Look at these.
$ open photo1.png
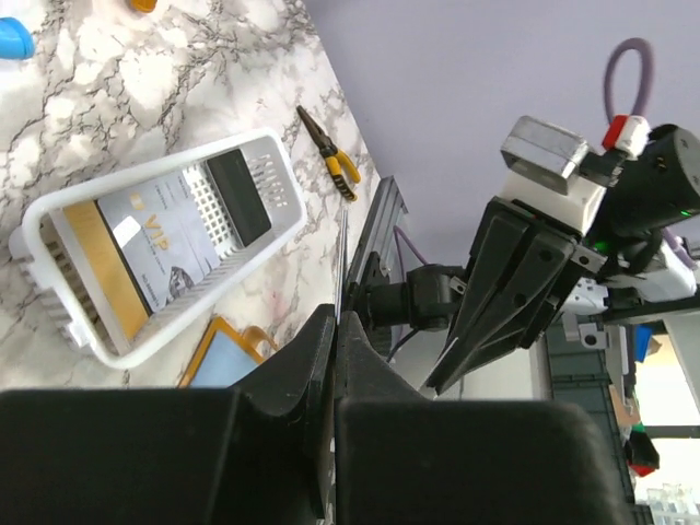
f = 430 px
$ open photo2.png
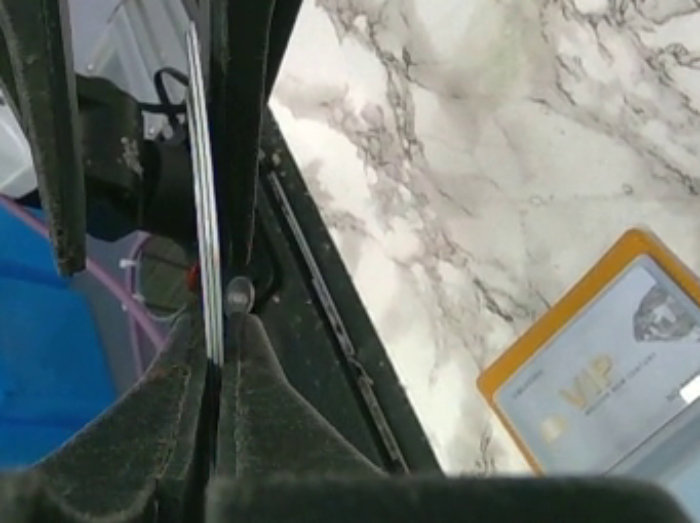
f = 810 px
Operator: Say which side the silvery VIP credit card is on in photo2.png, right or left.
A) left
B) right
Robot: B
